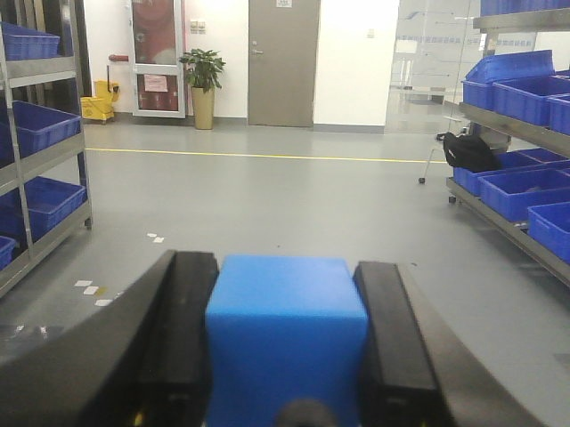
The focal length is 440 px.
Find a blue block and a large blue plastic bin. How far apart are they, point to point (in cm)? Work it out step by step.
Blue block: pixel (288, 320), depth ~ 8.7 cm
Large blue plastic bin: pixel (531, 184), depth ~ 260.6 cm
Gap in the image plane ~ 150.6 cm
Depth gap = 260.6 - 8.7 = 251.9 cm
Straight-line distance = sqrt(gap in the image plane**2 + depth gap**2) = sqrt(150.6**2 + 251.9**2) = 293.5 cm
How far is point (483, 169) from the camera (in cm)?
272.6
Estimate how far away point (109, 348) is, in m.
0.07
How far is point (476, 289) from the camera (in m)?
2.07
